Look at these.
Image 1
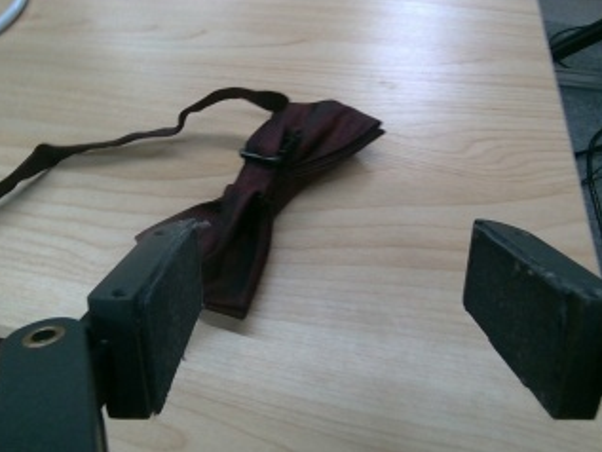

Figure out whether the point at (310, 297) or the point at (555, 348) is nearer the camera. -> point at (555, 348)
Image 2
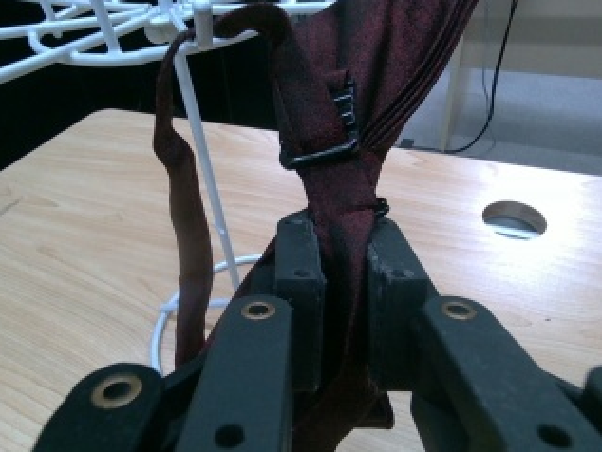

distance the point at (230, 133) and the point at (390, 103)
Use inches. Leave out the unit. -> 16.8
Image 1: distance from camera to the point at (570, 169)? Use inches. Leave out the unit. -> 7.9
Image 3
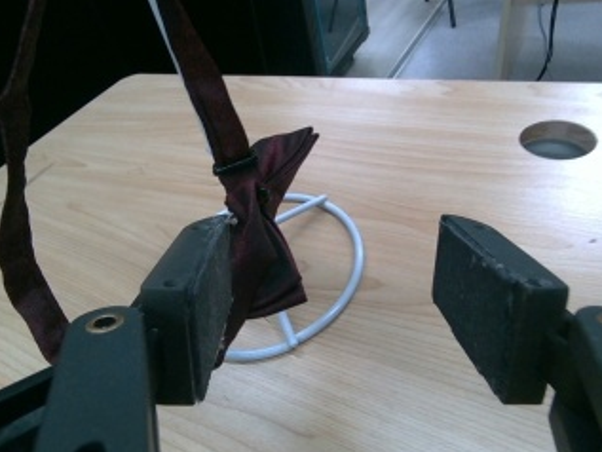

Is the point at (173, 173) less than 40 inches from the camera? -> Yep
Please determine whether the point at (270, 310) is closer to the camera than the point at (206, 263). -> Nope
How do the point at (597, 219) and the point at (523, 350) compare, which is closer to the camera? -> point at (523, 350)
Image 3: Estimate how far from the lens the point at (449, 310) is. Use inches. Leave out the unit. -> 3.8
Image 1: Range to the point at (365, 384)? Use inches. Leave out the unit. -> 5.9
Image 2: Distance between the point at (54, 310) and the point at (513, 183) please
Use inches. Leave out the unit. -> 16.0
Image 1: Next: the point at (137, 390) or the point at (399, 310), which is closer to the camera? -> point at (137, 390)
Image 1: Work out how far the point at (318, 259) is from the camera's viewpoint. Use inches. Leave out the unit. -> 7.0
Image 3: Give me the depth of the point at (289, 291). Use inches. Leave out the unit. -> 5.5
